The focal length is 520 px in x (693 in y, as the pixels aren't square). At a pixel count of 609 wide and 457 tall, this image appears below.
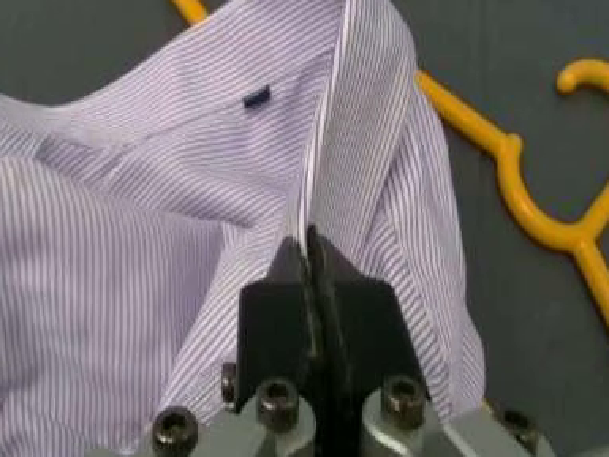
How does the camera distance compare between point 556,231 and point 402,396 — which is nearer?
point 402,396

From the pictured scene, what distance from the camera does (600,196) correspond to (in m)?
0.29

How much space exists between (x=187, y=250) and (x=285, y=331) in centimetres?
9.0

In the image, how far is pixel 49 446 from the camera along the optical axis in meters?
0.17

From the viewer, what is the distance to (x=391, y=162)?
0.17 meters

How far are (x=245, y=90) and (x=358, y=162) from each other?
0.06 metres

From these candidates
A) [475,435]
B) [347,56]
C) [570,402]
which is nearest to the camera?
[475,435]

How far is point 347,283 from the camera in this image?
12.1 cm

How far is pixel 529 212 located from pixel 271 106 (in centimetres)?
14.9

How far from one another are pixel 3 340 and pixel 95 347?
1.18 inches

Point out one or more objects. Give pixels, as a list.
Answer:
- yellow hanger (525, 204)

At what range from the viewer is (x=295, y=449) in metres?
0.09

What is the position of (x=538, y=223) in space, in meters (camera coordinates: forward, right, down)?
(0.275, 0.119, -0.001)

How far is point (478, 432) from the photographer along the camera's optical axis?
7.9cm

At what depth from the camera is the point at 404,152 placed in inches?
6.89

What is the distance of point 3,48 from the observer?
0.821ft

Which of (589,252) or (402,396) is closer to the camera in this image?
(402,396)

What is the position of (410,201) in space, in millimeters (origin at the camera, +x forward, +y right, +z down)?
(171, 34, -6)
